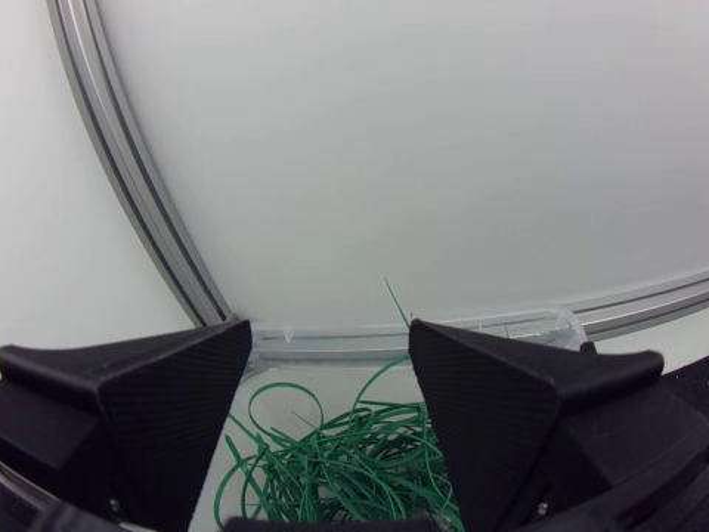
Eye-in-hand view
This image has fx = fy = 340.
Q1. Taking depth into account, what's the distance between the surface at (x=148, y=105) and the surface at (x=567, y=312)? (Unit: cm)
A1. about 53.8 centimetres

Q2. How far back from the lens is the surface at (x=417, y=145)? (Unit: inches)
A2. about 10.9 inches

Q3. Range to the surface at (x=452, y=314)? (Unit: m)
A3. about 0.398 metres

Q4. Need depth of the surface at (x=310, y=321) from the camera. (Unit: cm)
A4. about 44.1 centimetres

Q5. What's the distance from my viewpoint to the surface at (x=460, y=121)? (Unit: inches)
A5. about 10.2 inches

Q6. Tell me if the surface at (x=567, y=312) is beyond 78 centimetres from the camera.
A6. nope

